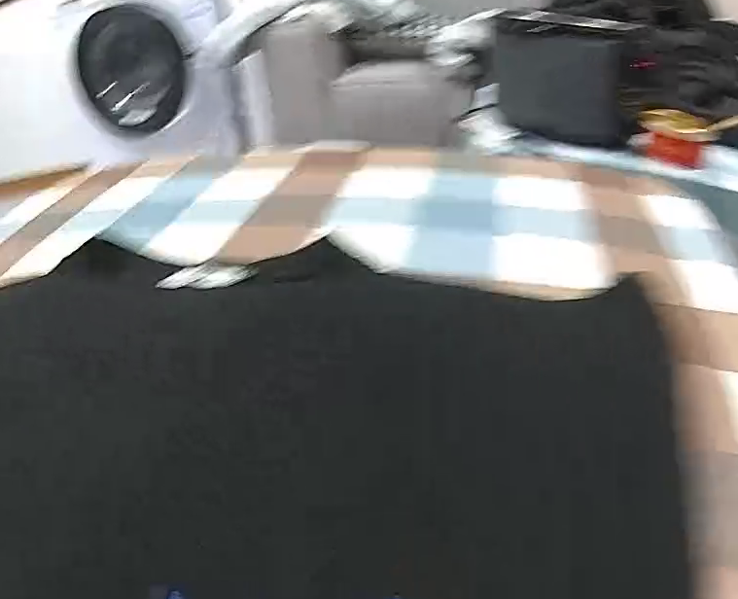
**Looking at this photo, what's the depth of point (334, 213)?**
447 millimetres.

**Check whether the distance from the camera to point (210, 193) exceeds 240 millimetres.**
Yes.

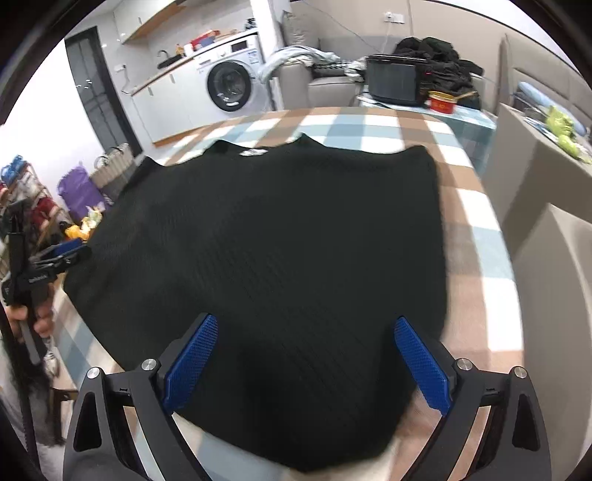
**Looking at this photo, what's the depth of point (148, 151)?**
2101 millimetres.

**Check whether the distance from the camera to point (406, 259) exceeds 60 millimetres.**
Yes.

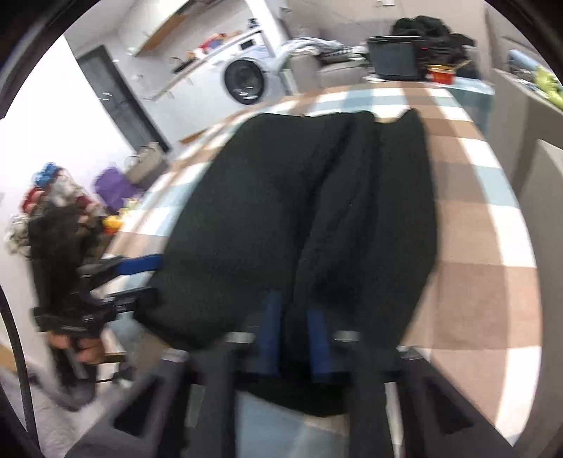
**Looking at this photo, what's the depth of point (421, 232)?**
132 millimetres.

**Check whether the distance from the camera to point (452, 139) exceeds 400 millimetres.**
No.

